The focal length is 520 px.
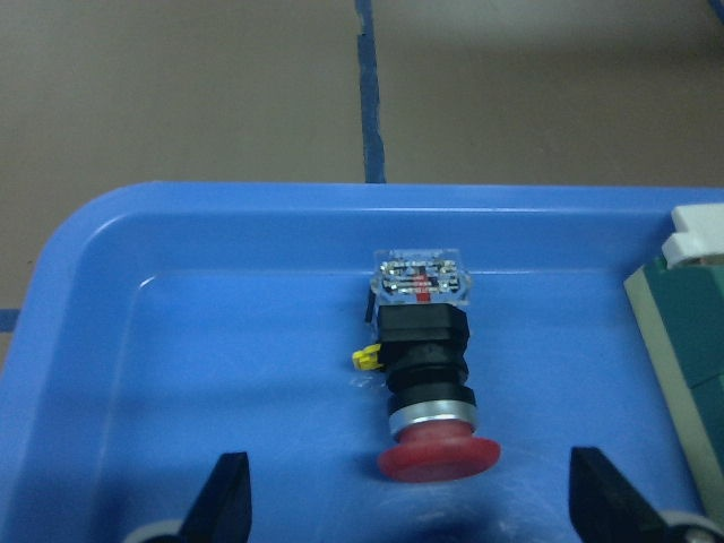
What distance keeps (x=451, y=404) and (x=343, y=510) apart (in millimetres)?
52

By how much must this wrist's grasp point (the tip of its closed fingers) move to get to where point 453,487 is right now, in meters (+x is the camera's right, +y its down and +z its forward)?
(0.018, 0.016, 0.019)

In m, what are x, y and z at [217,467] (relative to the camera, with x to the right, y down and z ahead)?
(-0.038, 0.050, 0.135)

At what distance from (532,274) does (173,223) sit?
0.485ft

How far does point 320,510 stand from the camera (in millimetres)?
173

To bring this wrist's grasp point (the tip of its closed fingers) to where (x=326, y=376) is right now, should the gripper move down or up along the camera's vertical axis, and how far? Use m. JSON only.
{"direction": "up", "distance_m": 0.019}

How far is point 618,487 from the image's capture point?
0.122m

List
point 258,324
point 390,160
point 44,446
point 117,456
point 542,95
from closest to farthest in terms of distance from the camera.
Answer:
point 44,446, point 117,456, point 258,324, point 390,160, point 542,95

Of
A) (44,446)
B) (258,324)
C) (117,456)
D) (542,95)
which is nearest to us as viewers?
(44,446)

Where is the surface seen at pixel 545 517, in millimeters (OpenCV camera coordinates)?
(61, 82, 176)

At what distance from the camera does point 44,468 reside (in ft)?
0.500

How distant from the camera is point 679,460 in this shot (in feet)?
0.620

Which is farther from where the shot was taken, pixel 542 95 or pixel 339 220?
pixel 542 95

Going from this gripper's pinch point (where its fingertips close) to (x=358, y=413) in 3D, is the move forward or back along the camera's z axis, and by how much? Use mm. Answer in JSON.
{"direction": "forward", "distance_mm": 30}

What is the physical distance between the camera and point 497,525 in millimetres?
174

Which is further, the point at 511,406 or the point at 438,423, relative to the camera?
the point at 511,406

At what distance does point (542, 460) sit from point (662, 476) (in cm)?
4.3

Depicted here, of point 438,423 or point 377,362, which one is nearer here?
point 438,423

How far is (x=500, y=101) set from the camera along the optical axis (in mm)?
284

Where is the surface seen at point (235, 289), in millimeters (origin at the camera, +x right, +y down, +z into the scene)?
(-52, 6, 212)

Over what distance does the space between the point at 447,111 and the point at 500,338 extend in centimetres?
13.1

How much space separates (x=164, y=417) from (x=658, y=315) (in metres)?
0.190

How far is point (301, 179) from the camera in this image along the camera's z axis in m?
0.247

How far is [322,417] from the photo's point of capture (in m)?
0.189

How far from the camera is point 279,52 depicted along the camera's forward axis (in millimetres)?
291

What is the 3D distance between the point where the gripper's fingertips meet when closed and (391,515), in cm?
2.6

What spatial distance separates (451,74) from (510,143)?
0.057 m
